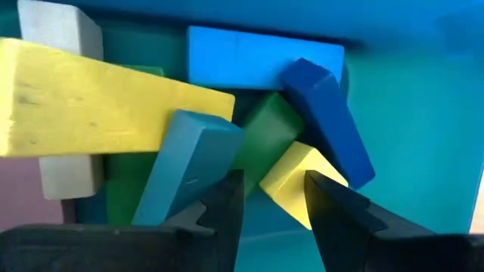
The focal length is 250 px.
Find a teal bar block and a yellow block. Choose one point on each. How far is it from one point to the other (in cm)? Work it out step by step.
Teal bar block: pixel (204, 139), depth ≈ 7.3 cm
Yellow block: pixel (283, 181), depth ≈ 10.7 cm
Gap in the image plane ≈ 3.4 cm
Depth gap = 10.7 − 7.3 = 3.4 cm
Total distance = √(gap in the image plane² + depth gap²) = √(3.4² + 3.4²) = 4.8 cm
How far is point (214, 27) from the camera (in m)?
0.10
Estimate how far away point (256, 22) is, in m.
0.10
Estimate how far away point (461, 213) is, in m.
0.10
